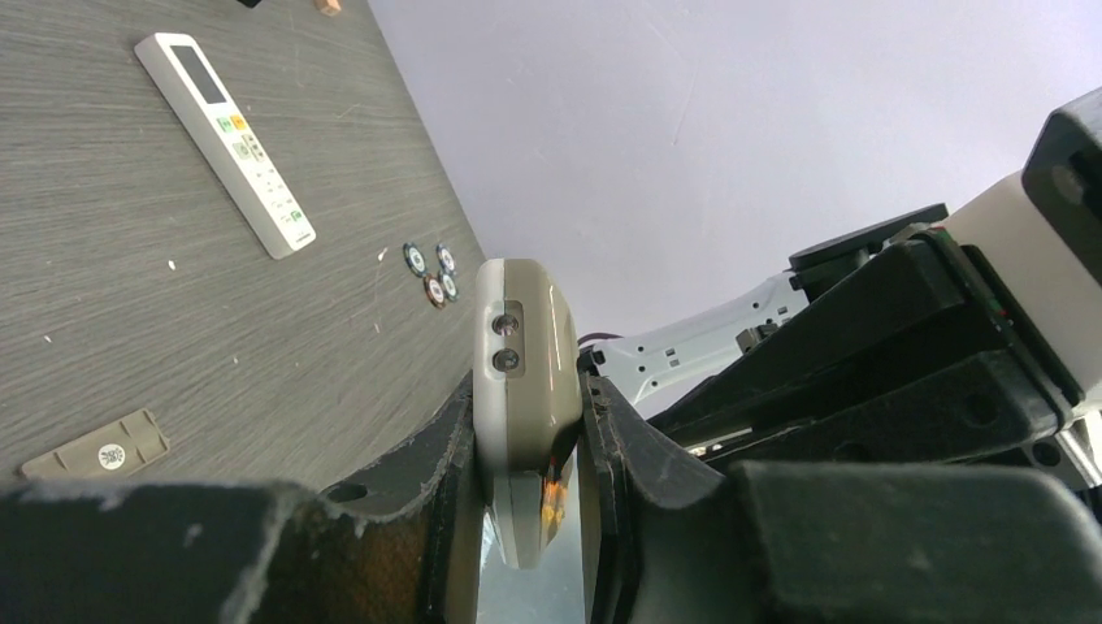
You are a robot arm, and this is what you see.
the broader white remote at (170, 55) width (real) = 35mm
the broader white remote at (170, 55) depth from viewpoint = 340mm
